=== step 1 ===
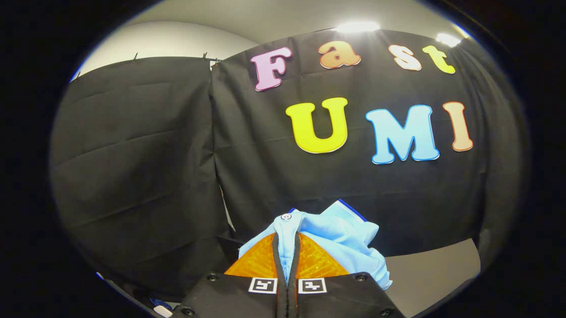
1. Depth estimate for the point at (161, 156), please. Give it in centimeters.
Around 70.2 cm.
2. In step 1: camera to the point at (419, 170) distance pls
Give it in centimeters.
Around 61.8 cm.
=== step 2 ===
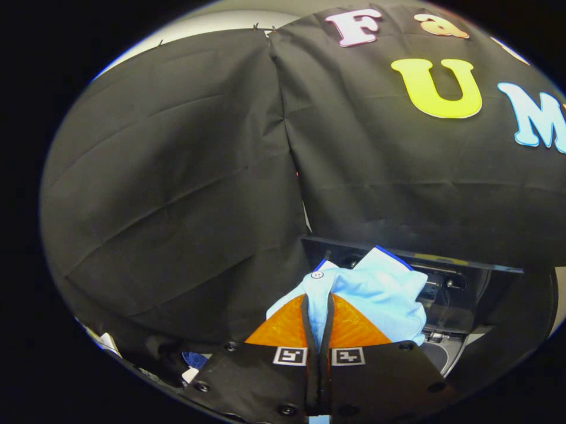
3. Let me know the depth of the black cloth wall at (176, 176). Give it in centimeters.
Around 56.7 cm.
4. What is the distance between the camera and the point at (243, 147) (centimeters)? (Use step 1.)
Around 92.7 cm.
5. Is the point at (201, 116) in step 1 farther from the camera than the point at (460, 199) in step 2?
Yes.
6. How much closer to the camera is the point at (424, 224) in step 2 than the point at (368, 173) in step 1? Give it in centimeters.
13.8 cm.
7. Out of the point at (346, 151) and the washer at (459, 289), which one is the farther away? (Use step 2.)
The point at (346, 151).
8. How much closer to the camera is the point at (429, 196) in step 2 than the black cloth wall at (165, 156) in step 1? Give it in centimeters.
16.7 cm.
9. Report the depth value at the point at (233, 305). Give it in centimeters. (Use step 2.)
Around 75.5 cm.
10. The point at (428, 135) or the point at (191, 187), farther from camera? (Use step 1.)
The point at (191, 187).
